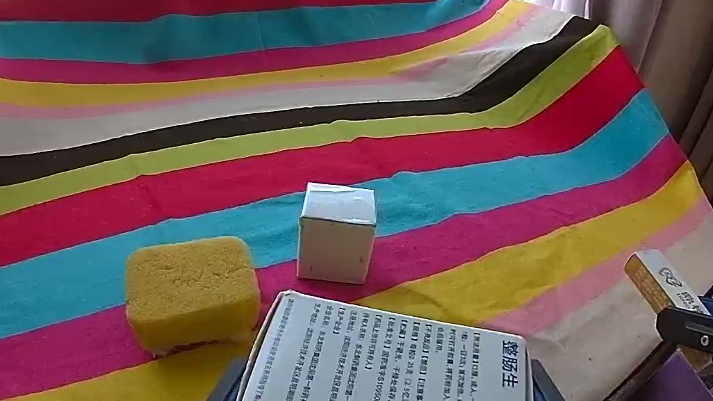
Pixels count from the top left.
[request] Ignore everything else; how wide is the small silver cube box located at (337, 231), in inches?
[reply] about 1.6 in
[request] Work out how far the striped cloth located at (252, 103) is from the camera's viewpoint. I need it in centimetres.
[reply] about 42.2 cm
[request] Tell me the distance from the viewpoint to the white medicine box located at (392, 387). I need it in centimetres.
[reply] about 9.3 cm
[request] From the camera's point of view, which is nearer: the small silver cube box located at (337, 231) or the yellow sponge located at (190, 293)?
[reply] the yellow sponge
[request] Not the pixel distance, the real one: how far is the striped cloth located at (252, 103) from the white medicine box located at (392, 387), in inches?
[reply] about 15.9 in
